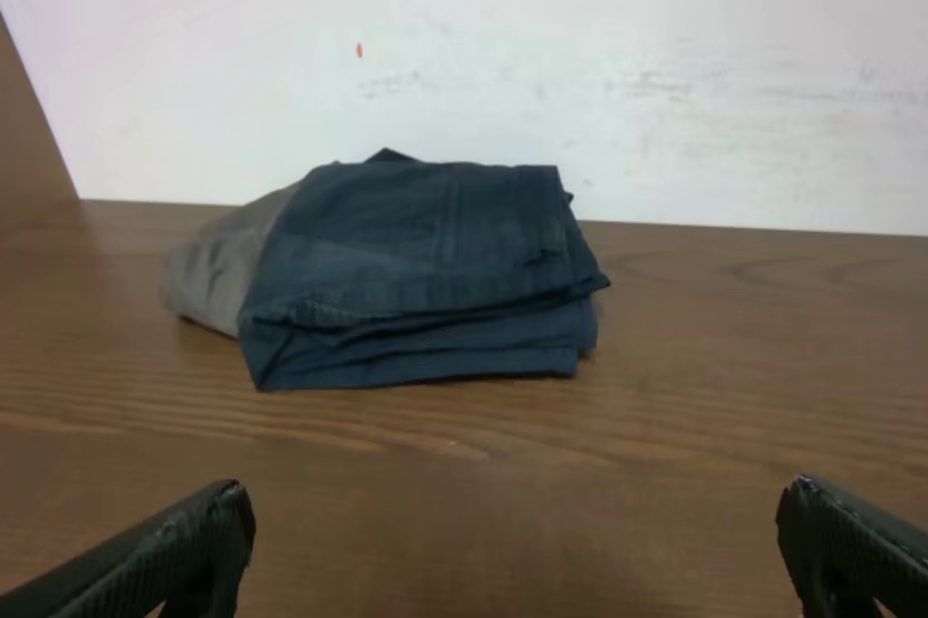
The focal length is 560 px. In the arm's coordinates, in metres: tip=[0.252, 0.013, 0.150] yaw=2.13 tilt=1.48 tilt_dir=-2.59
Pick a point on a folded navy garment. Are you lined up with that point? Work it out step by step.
Folded navy garment: pixel (420, 268)
Going straight down, the gripper lands: below the image
Offset right in the image: about -0.065 m
Offset up in the image: about 0.293 m
Image right, in the arm's axes = (cos(yaw), sin(yaw)) = (cos(2.13), sin(2.13)) = (-0.531, 0.848)
Image up, in the arm's axes = (-sin(yaw), cos(yaw)) = (-0.848, -0.531)
Move = offset right * image right + offset up * image up = -0.065 * (-0.531, 0.848) + 0.293 * (-0.848, -0.531) = (-0.214, -0.211) m
New position = tip + move = (0.252, 0.013) + (-0.214, -0.211) = (0.038, -0.198) m
Distance to move = sqrt((-0.214)^2 + (-0.211)^2) = 0.301 m
Lined up (within 0.02 m)? 0.301 >= 0.02, so no
